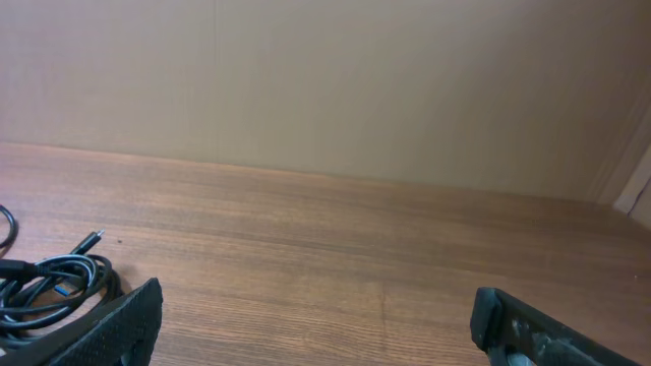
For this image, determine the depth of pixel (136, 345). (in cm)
It's roughly 8.3 cm from the lens.
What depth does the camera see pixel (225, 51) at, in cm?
Close to 55.8 cm.
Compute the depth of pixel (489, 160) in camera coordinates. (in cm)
It's 61.6 cm away.
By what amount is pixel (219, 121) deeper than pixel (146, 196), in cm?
My estimate is 10.9 cm.
